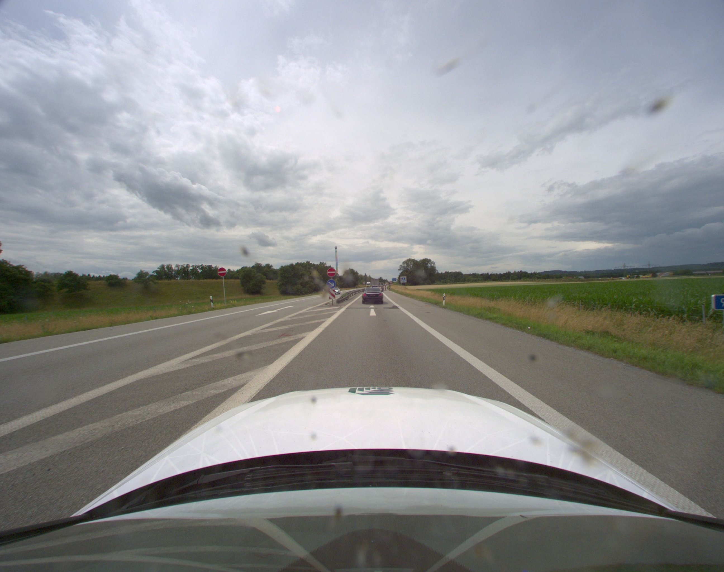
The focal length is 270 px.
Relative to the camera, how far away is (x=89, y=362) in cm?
551

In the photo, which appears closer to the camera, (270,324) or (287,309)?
(270,324)

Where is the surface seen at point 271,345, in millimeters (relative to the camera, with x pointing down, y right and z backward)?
(1554, -2470, -7000)

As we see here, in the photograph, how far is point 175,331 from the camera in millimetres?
9558

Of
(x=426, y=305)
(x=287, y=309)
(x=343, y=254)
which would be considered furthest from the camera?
(x=343, y=254)

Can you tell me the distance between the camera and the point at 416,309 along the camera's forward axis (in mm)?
18066

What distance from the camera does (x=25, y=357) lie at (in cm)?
597

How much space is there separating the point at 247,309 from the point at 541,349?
715 inches

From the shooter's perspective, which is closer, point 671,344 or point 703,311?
point 671,344

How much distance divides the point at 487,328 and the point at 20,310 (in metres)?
126

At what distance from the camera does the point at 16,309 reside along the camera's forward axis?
78.7 meters

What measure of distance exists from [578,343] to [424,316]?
7727mm

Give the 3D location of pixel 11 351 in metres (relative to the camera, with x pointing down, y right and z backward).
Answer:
(1.62, -8.68, -6.61)

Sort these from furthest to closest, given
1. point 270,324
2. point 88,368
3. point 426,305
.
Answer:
point 426,305 > point 270,324 > point 88,368

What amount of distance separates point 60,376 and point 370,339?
6.18m

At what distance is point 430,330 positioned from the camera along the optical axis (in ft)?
30.6

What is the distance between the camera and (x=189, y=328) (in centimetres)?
1014

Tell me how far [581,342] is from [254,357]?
25.1 ft

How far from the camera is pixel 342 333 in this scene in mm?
8775

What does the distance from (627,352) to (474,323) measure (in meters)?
5.56

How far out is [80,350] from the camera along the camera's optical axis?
260 inches

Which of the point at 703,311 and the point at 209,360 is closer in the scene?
the point at 209,360

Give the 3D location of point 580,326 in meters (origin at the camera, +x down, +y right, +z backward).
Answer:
(1.76, 8.94, -11.36)
